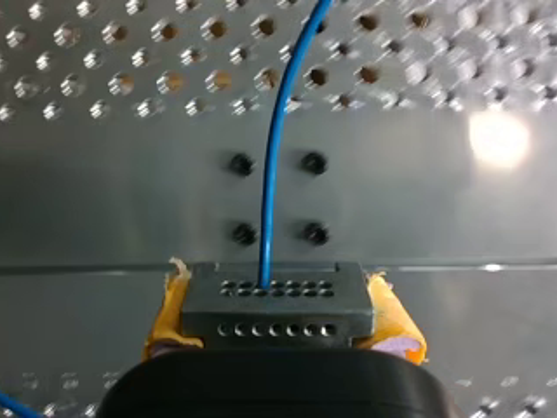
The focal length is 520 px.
the point at (56, 340) camera depth: 9.3 inches
d(the point at (267, 42), the connector near (277, 302)): 5.2 inches
deeper object, the point at (462, 357) vs the connector near (277, 302): the point at (462, 357)
shallower of the point at (147, 288) and the point at (248, 364): the point at (248, 364)
